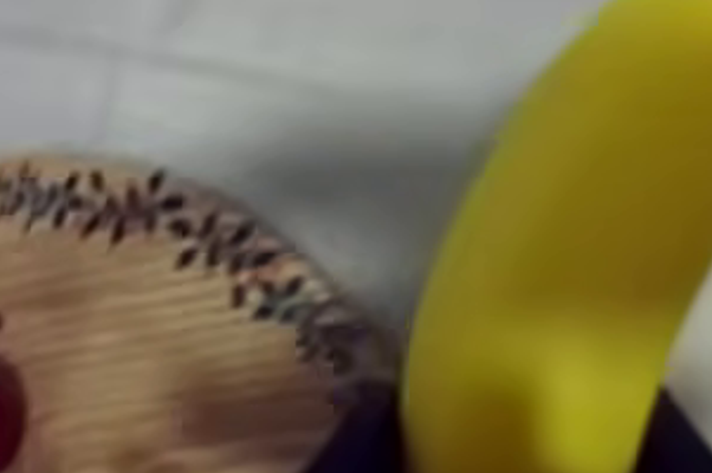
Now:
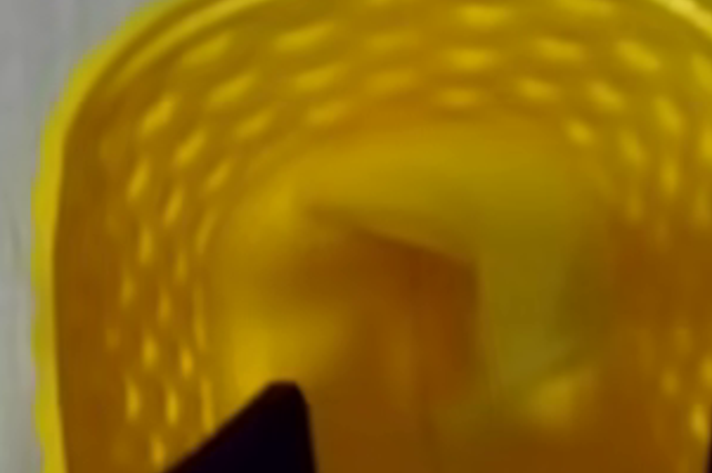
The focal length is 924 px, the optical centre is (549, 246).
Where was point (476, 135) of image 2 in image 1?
out of view
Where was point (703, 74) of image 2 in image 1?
out of view
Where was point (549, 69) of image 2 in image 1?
out of view
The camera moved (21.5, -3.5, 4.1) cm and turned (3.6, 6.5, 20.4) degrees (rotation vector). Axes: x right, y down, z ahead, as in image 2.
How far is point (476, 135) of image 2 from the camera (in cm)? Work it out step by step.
Match in image 1: out of view, so can't triangulate
Depth ≈ 30.6 cm
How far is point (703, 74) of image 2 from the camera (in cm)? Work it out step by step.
Match in image 1: out of view, so can't triangulate
Depth ≈ 24.2 cm
